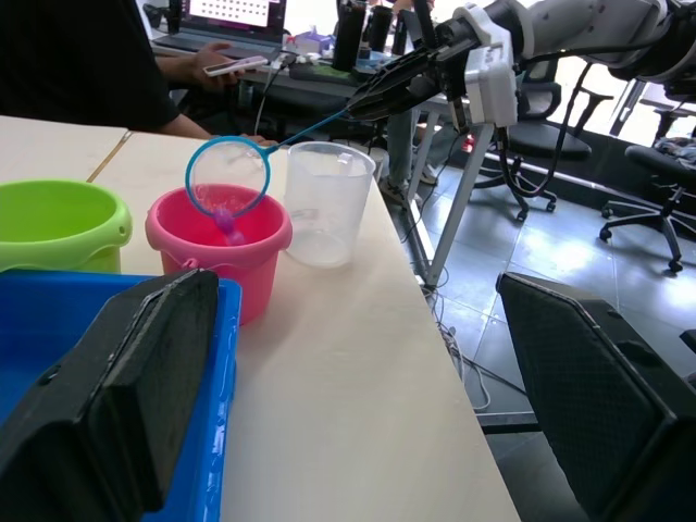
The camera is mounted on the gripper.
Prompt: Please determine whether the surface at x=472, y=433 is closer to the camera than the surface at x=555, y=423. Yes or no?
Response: no

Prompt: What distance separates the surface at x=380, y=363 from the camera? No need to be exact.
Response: 352 mm

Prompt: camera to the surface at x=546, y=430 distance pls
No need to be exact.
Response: 79 mm

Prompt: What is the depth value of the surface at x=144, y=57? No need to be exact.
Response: 836 mm

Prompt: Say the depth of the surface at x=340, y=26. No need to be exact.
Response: 1197 mm

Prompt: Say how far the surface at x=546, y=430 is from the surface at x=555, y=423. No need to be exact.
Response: 4 mm

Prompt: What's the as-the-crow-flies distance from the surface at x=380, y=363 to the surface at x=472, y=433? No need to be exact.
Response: 88 mm

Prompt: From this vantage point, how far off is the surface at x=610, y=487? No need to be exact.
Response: 63 mm

